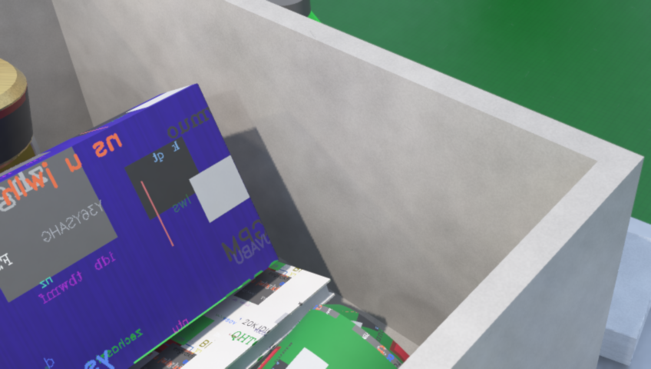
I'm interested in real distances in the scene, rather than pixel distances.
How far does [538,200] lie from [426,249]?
0.264ft

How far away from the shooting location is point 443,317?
0.41 meters

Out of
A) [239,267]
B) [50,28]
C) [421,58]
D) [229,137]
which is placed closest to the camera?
[239,267]

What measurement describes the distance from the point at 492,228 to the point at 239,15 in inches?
5.90

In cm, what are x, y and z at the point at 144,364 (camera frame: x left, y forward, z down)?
(8.2, 38.4, 8.1)

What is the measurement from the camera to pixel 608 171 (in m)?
0.28

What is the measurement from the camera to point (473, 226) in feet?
1.17

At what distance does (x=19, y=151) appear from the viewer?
398 mm

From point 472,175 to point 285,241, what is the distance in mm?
167

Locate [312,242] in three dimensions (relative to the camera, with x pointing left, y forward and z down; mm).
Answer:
(7, 459, 31)

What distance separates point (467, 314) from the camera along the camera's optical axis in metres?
0.24

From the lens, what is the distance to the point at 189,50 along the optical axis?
0.44 meters

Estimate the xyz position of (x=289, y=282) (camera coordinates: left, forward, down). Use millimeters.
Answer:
(17, 413, 48)

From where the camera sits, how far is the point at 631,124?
1.72m

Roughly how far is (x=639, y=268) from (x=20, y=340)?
12.01 inches

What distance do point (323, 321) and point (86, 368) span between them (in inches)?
3.97

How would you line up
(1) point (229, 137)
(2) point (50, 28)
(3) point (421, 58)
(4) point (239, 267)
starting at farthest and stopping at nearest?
(3) point (421, 58)
(2) point (50, 28)
(1) point (229, 137)
(4) point (239, 267)

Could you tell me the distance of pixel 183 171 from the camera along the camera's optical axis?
15.16 inches

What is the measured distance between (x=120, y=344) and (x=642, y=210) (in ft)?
4.43

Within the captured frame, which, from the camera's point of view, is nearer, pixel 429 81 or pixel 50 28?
pixel 429 81

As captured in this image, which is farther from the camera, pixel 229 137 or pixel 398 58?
pixel 229 137

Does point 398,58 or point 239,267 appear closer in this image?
point 398,58

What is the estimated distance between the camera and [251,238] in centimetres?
40.6
